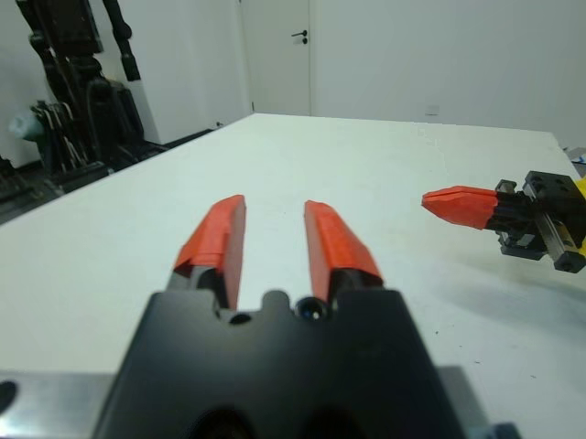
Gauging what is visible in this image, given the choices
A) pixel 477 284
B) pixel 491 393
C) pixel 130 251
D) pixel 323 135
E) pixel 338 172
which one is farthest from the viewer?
pixel 323 135

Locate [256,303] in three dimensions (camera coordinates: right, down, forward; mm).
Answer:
(-18, 71, 267)

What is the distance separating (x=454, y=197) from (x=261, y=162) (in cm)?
43.9

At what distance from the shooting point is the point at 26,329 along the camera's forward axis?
0.280 m

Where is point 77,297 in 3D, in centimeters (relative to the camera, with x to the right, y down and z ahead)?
(-22.6, 7.7, 31.2)

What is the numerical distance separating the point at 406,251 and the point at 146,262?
1.041 feet

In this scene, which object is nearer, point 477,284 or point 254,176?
point 477,284

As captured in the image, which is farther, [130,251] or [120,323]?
[130,251]

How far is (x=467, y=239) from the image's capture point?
319mm

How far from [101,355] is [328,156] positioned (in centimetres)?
51.0

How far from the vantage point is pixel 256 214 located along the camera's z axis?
1.374 ft

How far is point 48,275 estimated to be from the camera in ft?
1.159

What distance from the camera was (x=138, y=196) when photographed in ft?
1.723

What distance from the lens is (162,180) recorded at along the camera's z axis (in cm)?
57.9

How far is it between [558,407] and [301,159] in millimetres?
515

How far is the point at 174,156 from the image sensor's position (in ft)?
2.278

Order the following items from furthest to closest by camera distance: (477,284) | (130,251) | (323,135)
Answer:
(323,135)
(130,251)
(477,284)

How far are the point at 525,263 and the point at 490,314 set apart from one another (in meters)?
0.089

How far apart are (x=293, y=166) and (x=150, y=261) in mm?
333

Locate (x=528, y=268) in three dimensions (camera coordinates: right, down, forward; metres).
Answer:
(0.250, 0.038, 0.268)

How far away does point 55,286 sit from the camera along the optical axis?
0.332 meters

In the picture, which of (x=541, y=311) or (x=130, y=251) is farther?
(x=130, y=251)

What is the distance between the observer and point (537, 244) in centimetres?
21.4
